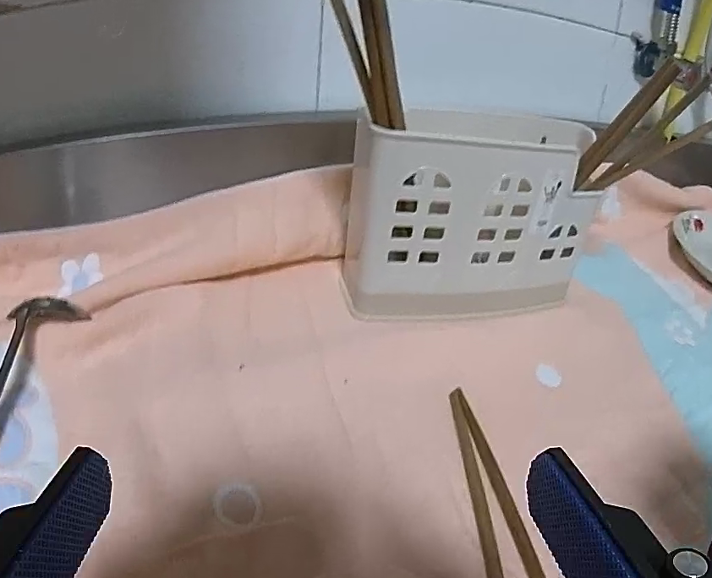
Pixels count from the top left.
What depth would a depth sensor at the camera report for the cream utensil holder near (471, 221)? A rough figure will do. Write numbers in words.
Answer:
Thirty-five centimetres
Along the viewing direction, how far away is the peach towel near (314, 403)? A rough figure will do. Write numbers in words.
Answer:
Thirty centimetres
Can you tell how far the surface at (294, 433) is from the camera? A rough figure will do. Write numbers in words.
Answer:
Twenty-eight centimetres
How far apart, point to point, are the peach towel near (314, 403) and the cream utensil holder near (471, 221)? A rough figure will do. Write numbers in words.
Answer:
Sixteen centimetres
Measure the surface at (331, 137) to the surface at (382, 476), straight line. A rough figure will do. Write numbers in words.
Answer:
Twenty-six centimetres
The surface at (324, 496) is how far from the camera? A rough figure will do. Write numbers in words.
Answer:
Twenty-five centimetres
